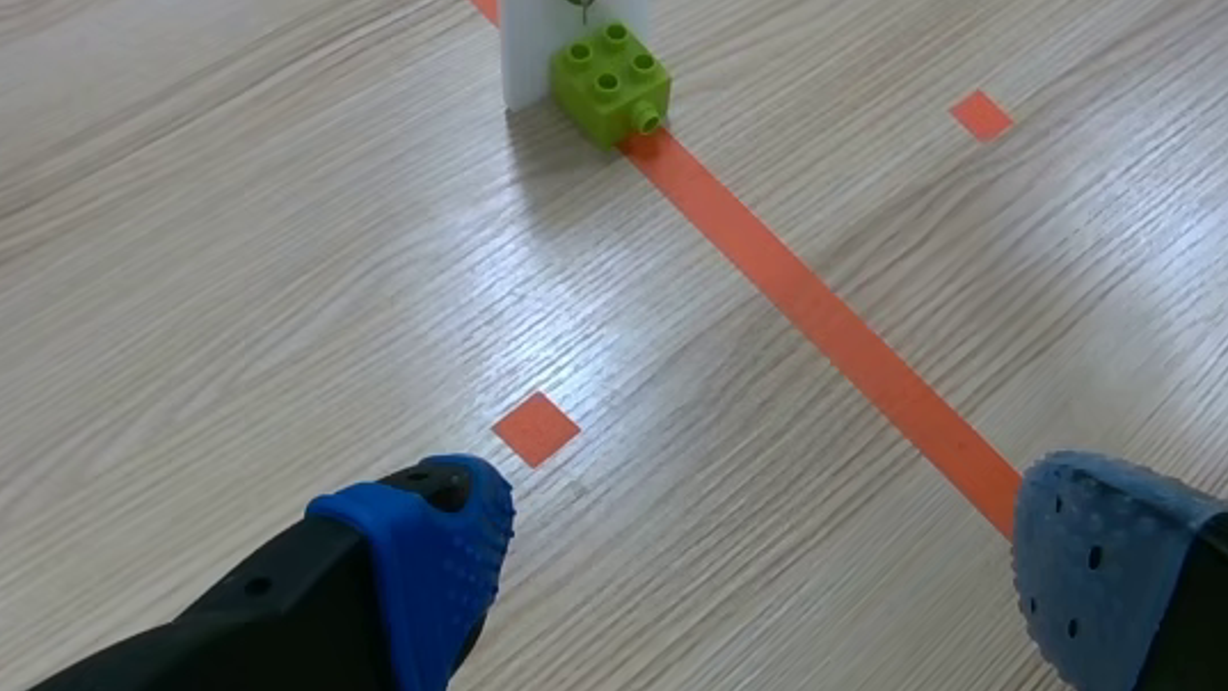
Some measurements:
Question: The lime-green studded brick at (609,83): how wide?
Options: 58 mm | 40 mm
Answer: 40 mm

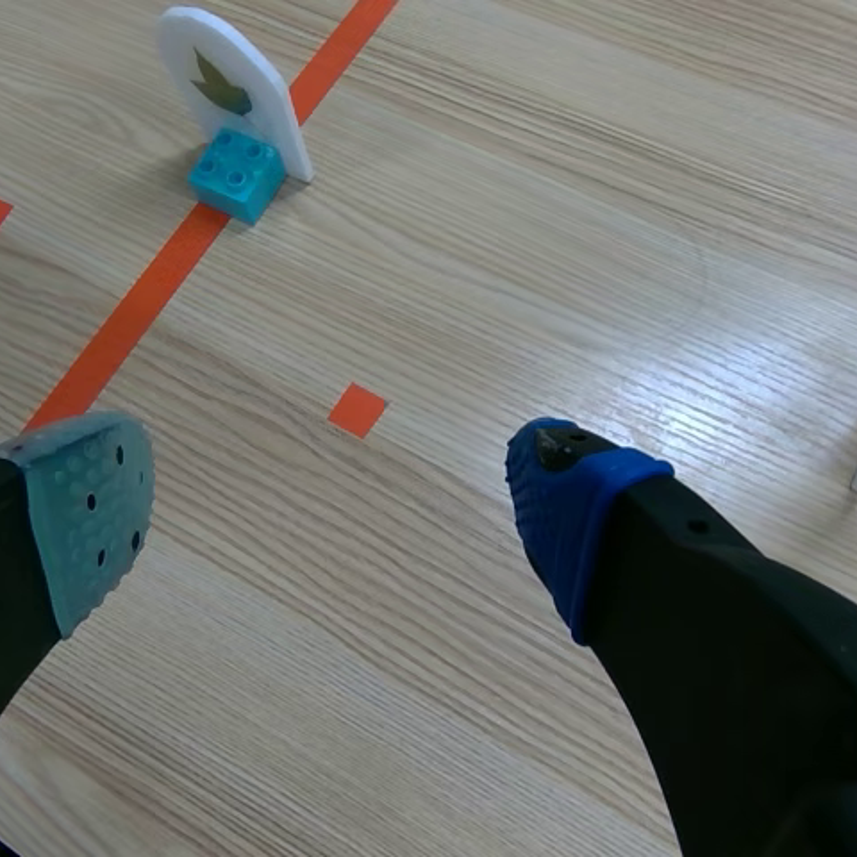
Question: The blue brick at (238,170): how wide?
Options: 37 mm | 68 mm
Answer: 37 mm

